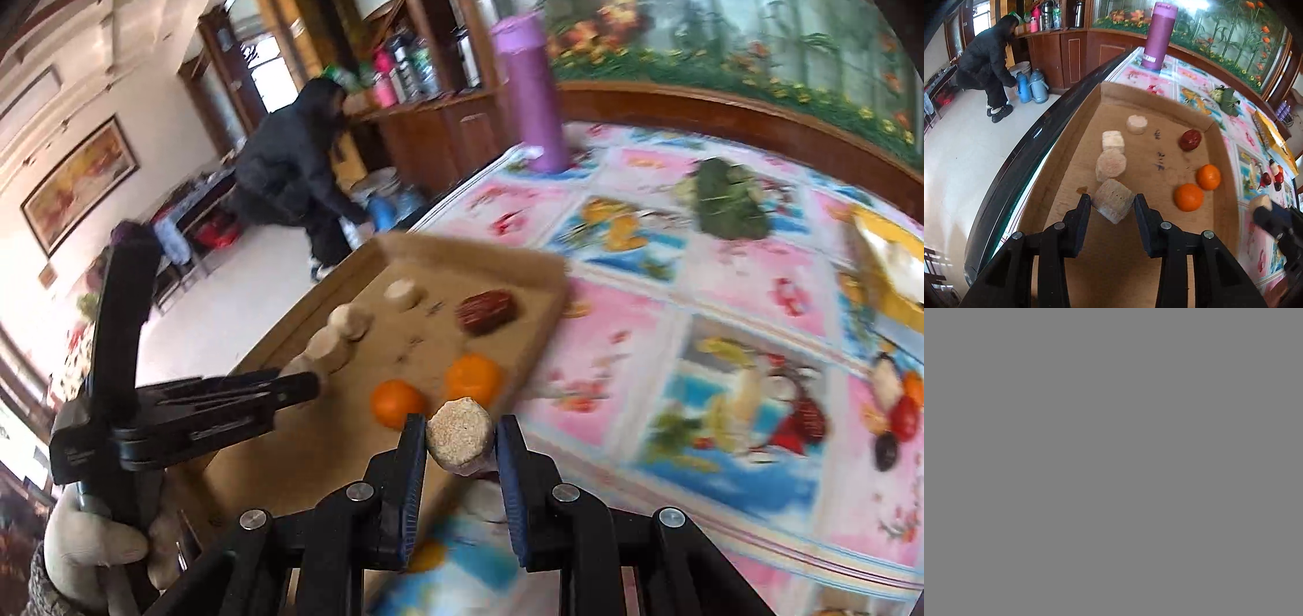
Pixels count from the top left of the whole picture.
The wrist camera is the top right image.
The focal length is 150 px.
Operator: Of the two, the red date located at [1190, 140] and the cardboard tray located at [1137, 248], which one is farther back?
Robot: the red date
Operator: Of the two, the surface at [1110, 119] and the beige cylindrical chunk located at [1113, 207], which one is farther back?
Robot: the surface at [1110, 119]
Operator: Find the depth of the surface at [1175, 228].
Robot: 72 millimetres
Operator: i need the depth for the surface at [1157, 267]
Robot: 109 millimetres
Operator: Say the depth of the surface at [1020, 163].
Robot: 155 millimetres
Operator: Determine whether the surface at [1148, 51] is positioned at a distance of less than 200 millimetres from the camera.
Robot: no
